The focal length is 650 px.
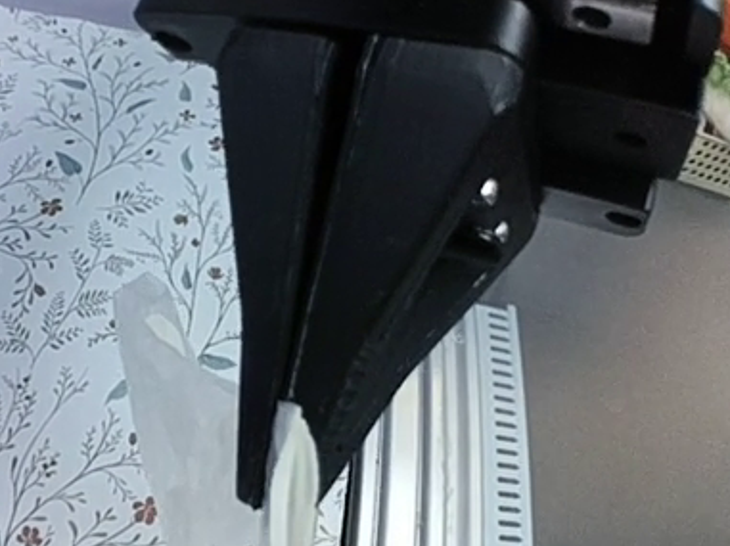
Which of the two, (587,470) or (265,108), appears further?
(587,470)

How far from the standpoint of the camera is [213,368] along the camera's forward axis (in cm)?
43.3

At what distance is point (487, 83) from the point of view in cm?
8.2

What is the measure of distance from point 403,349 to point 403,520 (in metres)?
0.32

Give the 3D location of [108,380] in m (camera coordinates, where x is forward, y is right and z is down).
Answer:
(0.402, -0.167, 0.072)

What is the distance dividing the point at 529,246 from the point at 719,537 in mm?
317

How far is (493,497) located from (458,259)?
35.7 cm

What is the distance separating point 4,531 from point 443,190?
360 mm

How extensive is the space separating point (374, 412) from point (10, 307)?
0.38m

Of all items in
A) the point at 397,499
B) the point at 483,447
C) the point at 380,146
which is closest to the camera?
the point at 380,146

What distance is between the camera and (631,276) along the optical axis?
62.7cm

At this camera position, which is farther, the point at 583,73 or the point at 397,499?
the point at 397,499

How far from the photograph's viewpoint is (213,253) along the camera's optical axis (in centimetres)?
49.1

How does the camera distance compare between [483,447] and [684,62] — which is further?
[483,447]

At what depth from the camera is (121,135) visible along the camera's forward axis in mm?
536

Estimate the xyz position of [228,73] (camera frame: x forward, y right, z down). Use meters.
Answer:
(0.096, -0.021, -0.031)

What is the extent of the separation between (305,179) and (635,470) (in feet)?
1.60

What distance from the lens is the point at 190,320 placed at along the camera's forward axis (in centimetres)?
44.9

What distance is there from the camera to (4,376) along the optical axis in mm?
377

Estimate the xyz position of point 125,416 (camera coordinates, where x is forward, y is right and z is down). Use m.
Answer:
(0.391, -0.151, 0.093)

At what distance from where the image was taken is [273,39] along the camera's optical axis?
0.303 ft

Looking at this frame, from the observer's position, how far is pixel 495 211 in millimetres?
108

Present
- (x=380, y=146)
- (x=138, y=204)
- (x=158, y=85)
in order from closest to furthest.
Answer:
(x=380, y=146), (x=138, y=204), (x=158, y=85)
